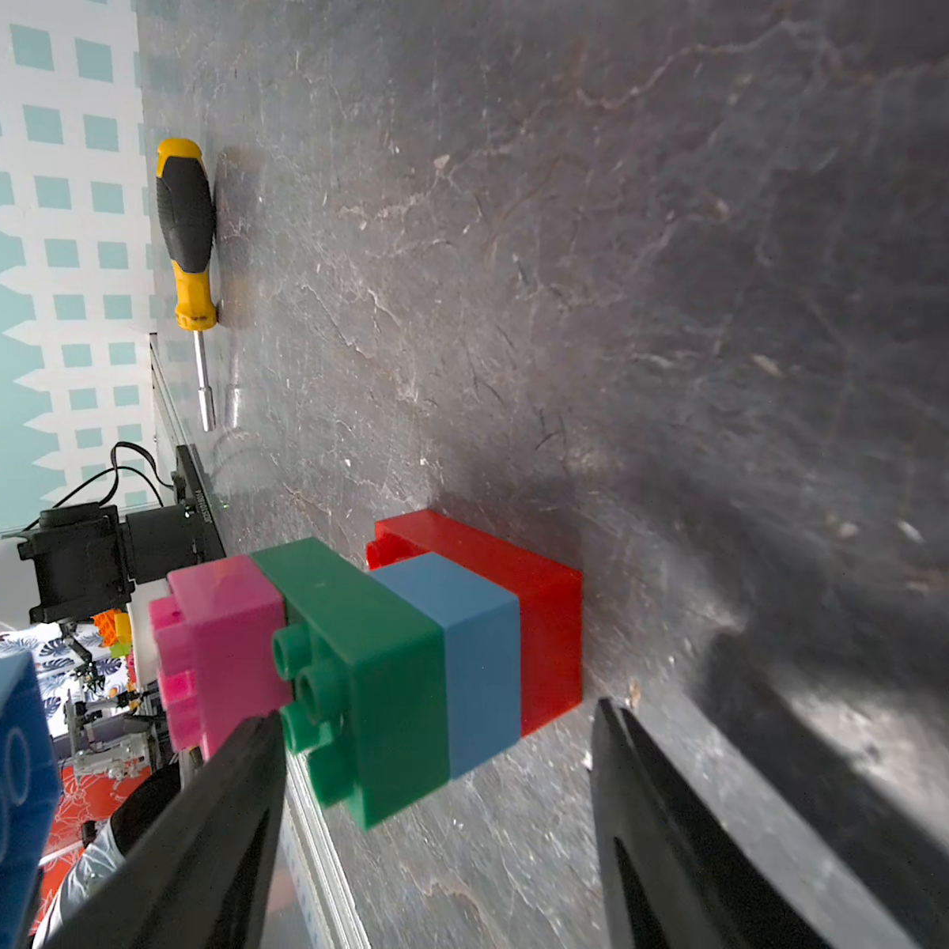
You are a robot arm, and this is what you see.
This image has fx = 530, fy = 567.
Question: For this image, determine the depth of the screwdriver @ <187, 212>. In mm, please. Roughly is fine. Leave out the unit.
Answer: 325

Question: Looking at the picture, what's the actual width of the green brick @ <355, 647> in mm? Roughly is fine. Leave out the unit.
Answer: 28

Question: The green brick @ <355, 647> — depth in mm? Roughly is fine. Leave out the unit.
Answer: 95

